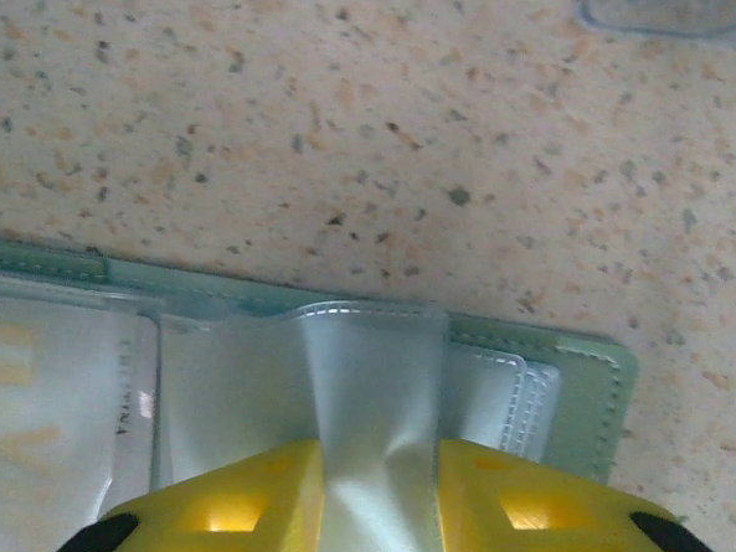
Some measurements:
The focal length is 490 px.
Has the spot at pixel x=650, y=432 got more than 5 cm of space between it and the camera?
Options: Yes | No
Yes
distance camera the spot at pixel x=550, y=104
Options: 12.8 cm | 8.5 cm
8.5 cm
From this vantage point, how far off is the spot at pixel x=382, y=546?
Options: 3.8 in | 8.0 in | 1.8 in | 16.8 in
3.8 in
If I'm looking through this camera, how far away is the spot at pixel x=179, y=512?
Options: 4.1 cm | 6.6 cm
6.6 cm
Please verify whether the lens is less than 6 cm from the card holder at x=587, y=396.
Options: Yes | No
No
